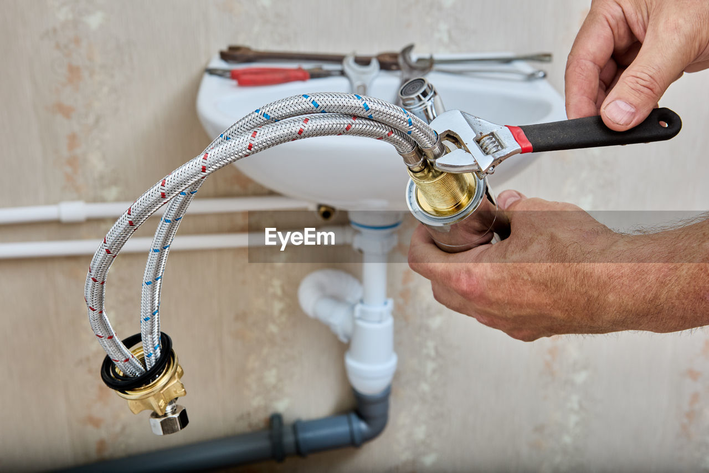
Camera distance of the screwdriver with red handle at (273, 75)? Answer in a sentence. It's about 81.1 centimeters away.
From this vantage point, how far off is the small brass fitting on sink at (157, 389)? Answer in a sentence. The camera is 46.7 centimeters from the small brass fitting on sink at (157, 389).
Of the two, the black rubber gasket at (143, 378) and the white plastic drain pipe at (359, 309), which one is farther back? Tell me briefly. Farther: the white plastic drain pipe
